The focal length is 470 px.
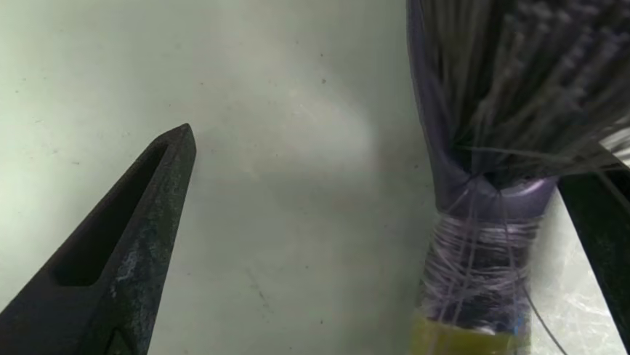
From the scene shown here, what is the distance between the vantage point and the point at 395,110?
0.415 ft

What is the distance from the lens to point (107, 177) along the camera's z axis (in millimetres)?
135

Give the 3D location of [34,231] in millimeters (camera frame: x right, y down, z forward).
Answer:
(-80, 15, 137)

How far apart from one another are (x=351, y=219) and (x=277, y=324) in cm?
3.6

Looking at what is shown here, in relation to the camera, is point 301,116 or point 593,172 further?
point 301,116

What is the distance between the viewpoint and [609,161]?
0.327 feet

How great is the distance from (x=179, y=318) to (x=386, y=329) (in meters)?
0.058

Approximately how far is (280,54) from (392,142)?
0.128 feet

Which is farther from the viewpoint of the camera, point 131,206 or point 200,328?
point 200,328

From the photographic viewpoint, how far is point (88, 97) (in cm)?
13.4

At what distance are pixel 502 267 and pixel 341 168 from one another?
0.161ft

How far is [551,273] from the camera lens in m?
0.124

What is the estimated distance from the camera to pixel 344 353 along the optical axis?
0.426 feet

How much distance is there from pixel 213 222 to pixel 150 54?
5.1 centimetres

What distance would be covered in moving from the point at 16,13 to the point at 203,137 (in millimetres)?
66

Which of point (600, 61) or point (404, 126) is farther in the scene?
point (404, 126)

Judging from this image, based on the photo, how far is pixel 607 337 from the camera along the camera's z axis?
0.403 feet

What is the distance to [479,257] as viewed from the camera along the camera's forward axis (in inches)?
3.88

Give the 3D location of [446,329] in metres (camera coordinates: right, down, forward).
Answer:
(0.029, 0.033, 0.103)

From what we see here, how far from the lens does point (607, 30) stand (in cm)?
9.1

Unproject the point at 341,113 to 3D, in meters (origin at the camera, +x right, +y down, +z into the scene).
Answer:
(0.007, -0.017, 0.128)
